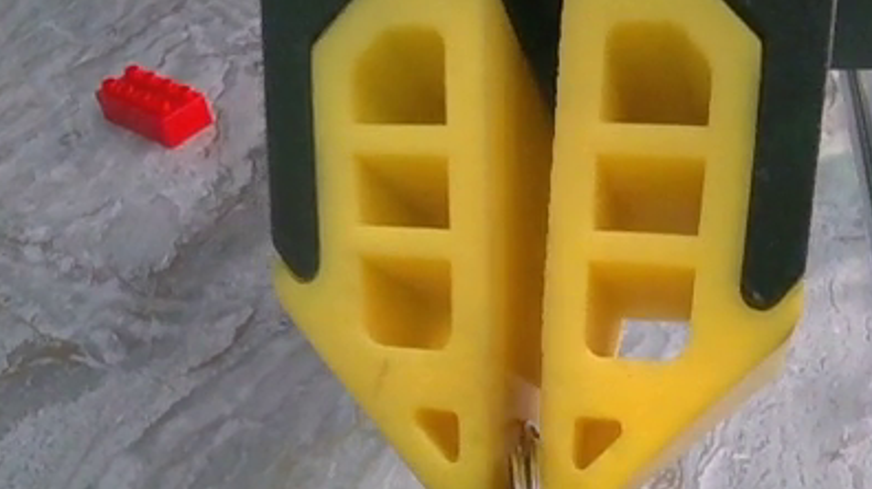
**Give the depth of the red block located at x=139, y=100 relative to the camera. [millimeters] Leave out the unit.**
485

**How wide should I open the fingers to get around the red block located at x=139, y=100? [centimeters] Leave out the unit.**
3.7

